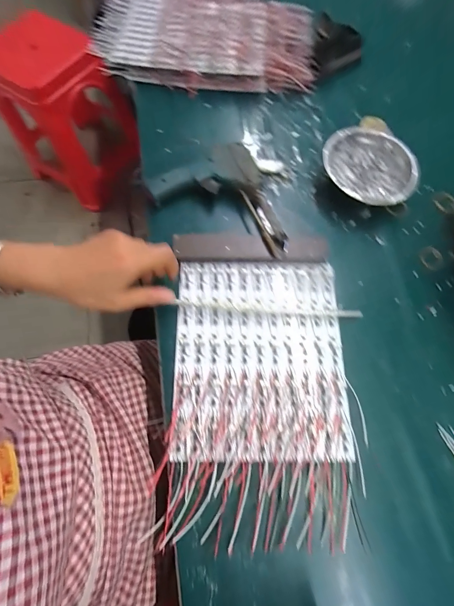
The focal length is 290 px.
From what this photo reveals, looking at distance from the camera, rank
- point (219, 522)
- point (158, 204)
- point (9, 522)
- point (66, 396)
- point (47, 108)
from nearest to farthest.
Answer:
point (9, 522), point (219, 522), point (66, 396), point (158, 204), point (47, 108)

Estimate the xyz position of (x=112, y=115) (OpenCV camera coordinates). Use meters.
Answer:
(-0.411, -0.672, 1.028)

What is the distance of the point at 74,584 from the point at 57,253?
0.319m

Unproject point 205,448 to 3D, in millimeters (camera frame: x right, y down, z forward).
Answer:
(-22, 148, 292)

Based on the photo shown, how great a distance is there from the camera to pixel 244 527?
0.936 ft

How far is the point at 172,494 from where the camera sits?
0.288 meters

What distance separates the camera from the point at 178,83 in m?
0.477

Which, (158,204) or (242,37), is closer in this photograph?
(158,204)

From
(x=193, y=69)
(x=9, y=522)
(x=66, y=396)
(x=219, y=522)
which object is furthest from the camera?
(x=193, y=69)

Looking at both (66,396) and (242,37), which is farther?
(242,37)

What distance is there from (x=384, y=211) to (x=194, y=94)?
355 mm

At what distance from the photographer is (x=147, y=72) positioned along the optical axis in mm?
475

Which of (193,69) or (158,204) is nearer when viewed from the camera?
(158,204)

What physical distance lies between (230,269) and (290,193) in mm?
155

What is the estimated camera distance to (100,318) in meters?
1.059

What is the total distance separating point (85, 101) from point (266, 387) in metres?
1.162

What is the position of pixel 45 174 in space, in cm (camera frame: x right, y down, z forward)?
(-80.7, -57.2, 127.6)

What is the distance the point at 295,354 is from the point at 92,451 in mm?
257

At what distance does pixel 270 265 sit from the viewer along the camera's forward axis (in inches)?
14.74

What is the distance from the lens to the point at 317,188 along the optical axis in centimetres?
41.9

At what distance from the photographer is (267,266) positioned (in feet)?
1.227

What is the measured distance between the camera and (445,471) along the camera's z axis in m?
0.314

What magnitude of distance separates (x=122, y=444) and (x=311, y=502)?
23.0 centimetres
